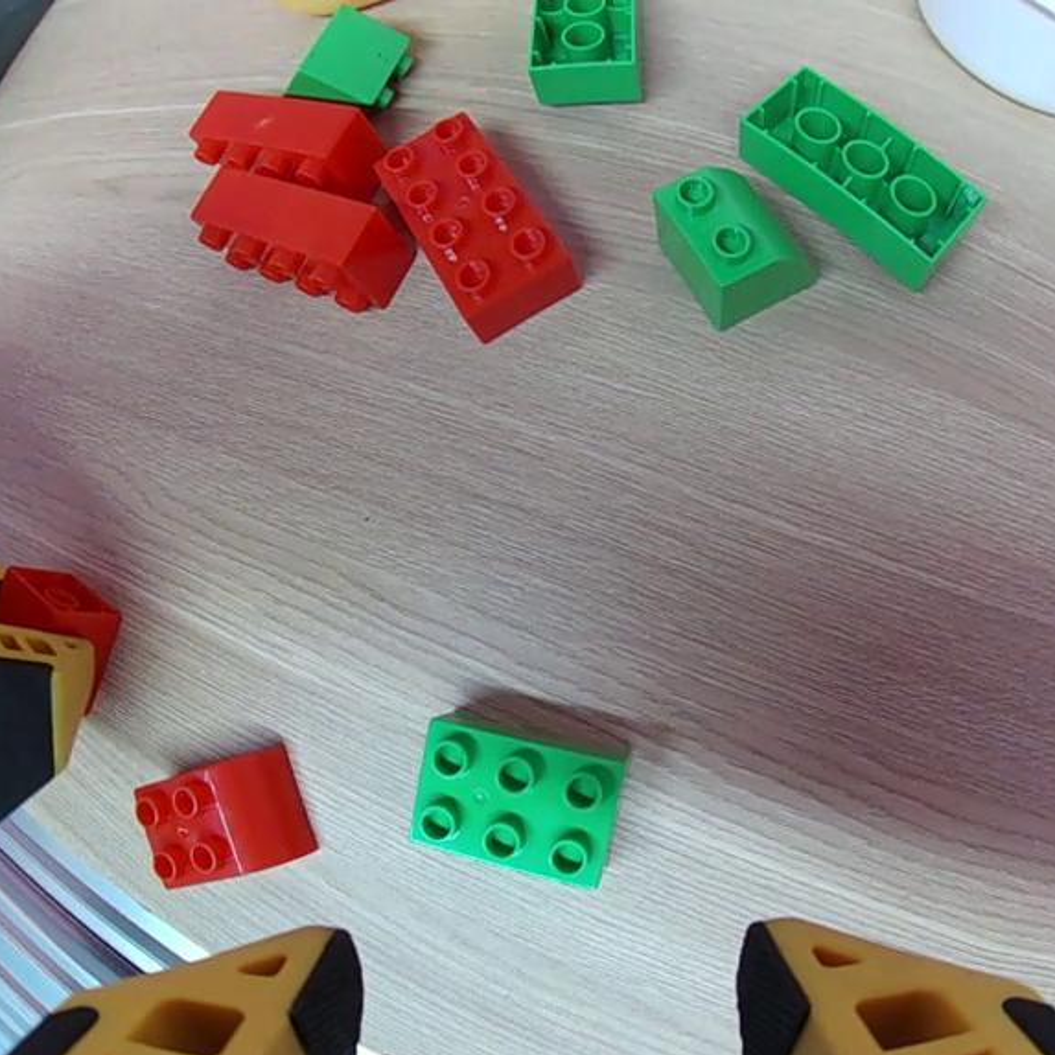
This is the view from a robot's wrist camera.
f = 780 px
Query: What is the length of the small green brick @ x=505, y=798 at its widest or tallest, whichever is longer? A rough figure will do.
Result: ~47 mm.
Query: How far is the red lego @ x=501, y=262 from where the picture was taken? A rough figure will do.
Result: ~186 mm.
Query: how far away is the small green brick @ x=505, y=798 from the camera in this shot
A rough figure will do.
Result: ~175 mm.
